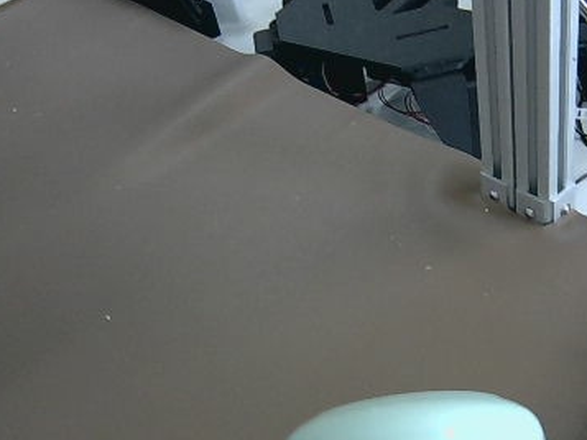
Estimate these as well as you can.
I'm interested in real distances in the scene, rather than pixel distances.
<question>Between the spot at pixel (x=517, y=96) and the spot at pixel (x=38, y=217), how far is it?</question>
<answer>about 43.3 cm</answer>
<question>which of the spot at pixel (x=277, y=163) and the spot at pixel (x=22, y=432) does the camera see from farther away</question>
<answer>the spot at pixel (x=277, y=163)</answer>
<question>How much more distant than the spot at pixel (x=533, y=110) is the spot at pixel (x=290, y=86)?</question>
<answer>about 27.4 cm</answer>
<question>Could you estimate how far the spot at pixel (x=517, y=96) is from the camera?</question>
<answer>about 49.9 cm</answer>
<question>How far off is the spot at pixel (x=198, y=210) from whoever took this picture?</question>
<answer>about 65.8 cm</answer>
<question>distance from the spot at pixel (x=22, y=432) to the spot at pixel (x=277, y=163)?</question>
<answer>about 30.1 cm</answer>
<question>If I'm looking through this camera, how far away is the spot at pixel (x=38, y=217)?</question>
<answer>about 70.3 cm</answer>
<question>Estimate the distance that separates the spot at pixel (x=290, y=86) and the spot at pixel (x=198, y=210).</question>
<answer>about 18.6 cm</answer>
